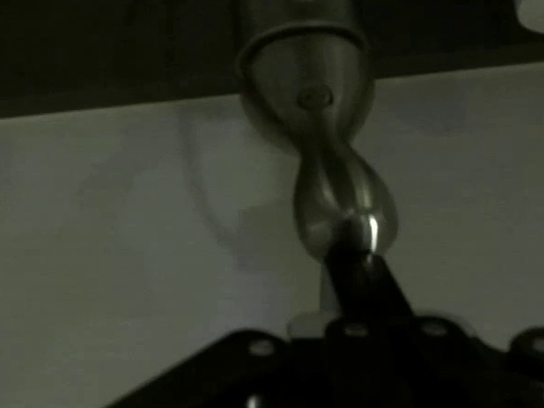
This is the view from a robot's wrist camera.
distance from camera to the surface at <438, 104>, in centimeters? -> about 36.6 centimeters
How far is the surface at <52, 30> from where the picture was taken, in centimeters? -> about 35.9 centimeters
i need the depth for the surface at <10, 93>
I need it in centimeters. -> about 35.6 centimeters
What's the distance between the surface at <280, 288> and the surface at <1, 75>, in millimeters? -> about 187 millimeters
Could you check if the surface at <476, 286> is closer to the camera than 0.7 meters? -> yes
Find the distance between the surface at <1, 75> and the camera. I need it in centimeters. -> about 35.7 centimeters
